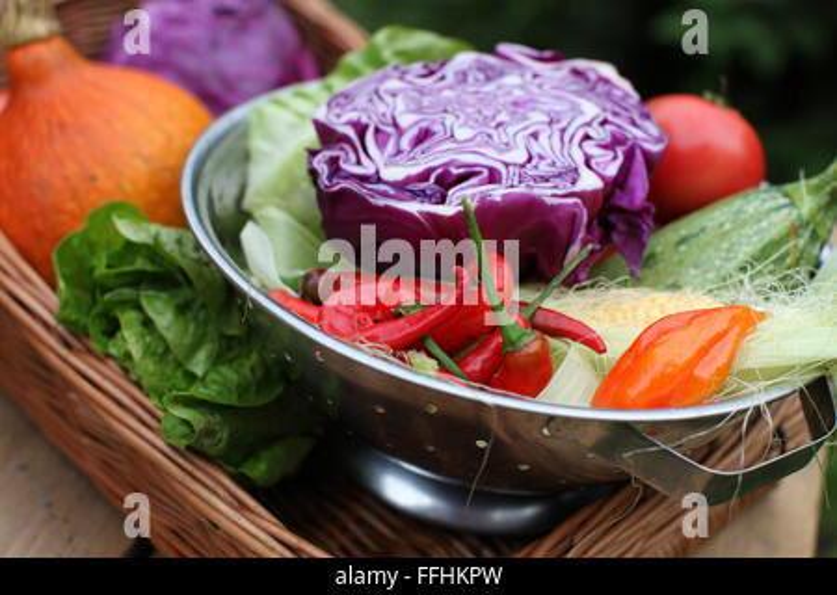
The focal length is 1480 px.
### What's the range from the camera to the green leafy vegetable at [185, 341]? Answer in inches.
about 24.7 in

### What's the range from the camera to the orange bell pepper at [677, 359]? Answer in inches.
about 21.5 in

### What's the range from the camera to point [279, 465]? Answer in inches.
about 25.0 in

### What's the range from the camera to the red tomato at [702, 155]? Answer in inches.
about 26.6 in

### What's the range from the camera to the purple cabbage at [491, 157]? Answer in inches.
about 23.7 in

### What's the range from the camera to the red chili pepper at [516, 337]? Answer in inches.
about 21.5 in

